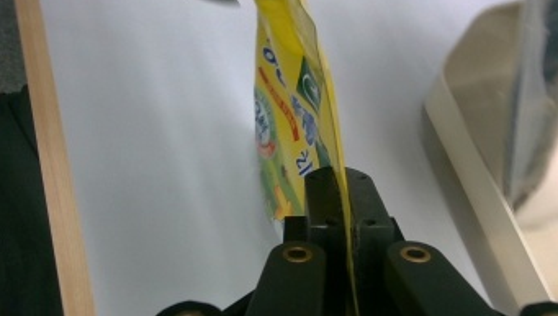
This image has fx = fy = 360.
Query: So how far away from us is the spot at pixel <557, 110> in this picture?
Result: approx. 17.2 cm
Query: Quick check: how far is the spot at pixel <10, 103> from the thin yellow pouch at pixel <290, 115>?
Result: approx. 36.0 cm
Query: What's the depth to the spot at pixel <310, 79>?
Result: approx. 10.6 cm
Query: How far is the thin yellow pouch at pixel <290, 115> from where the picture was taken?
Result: approx. 14.3 cm
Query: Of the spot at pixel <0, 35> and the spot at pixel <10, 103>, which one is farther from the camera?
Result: the spot at pixel <0, 35>
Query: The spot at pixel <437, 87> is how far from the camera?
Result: approx. 26.6 cm
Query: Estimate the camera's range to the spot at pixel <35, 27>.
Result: approx. 32.3 cm
